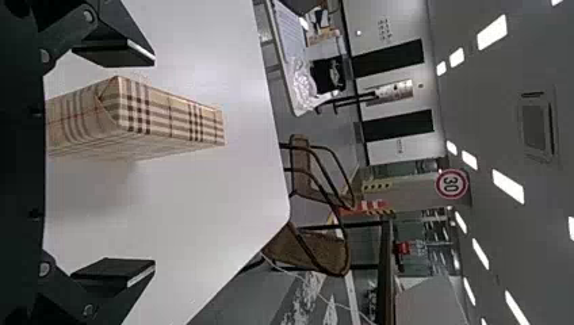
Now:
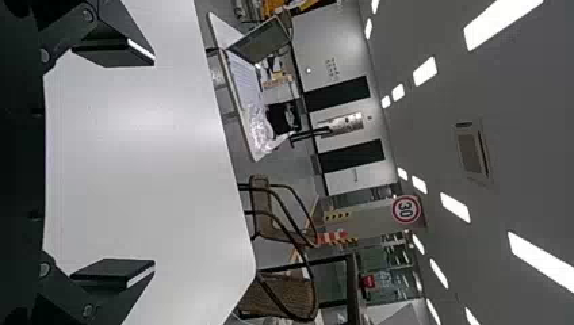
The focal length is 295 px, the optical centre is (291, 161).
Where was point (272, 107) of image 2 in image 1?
[317, 63]
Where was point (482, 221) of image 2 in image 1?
[538, 203]
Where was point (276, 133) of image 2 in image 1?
[320, 91]
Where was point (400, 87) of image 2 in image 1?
[459, 52]
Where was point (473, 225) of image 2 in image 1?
[526, 206]
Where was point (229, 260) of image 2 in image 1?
[264, 199]
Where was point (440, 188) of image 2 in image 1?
[493, 165]
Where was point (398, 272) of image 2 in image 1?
[435, 249]
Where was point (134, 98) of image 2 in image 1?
[178, 24]
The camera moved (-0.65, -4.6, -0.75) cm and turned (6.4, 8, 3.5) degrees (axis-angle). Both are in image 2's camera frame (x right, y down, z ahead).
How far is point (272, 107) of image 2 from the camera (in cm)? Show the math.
Same point in image 1: (317, 63)
Lens distortion: small
Corrected for the turn = (317, 63) rotated by (-6.4, -8, -3.5) degrees = (271, 98)
Shift in y = 98 - 107 = -9 px, too small to triangulate
Depth ≈ 159.6 cm
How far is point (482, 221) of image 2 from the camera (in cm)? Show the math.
Same point in image 1: (538, 203)
Lens distortion: small
Corrected for the turn = (538, 203) rotated by (-6.4, -8, -3.5) degrees = (481, 219)
Shift in y = 219 - 221 = -2 px, too small to triangulate
Depth ≈ 411.7 cm
